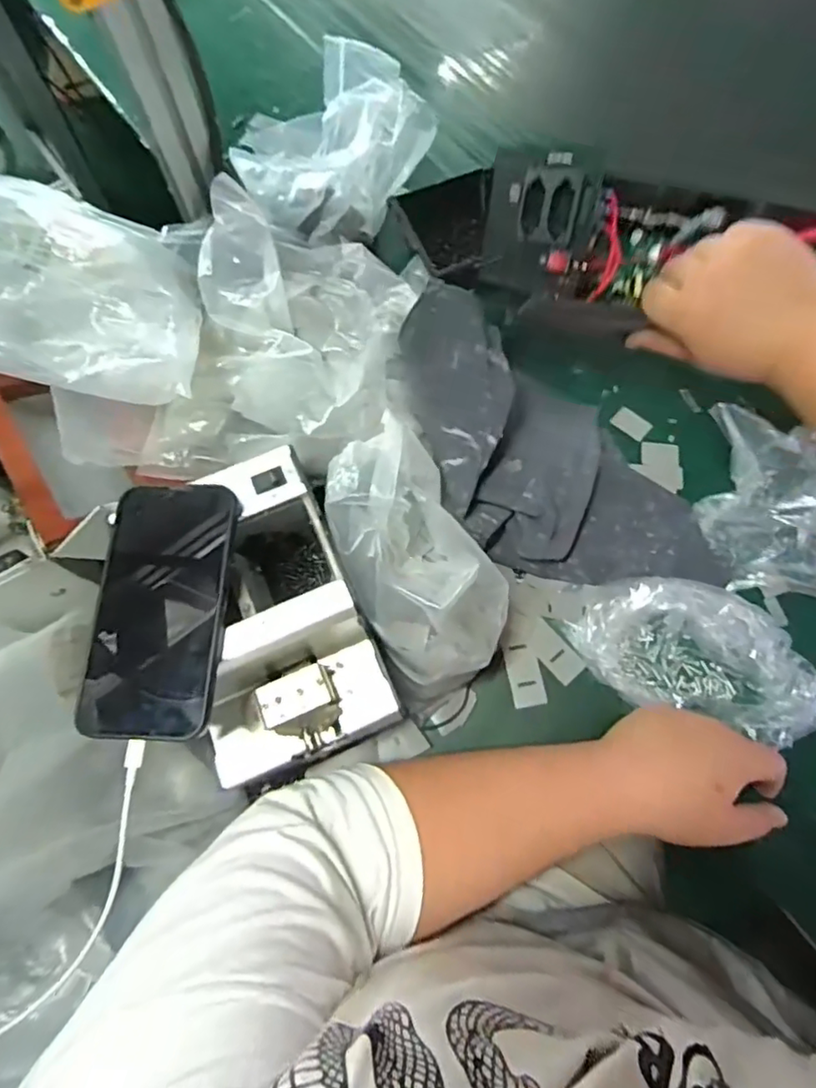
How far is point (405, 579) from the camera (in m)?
0.367
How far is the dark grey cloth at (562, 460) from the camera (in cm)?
49.2
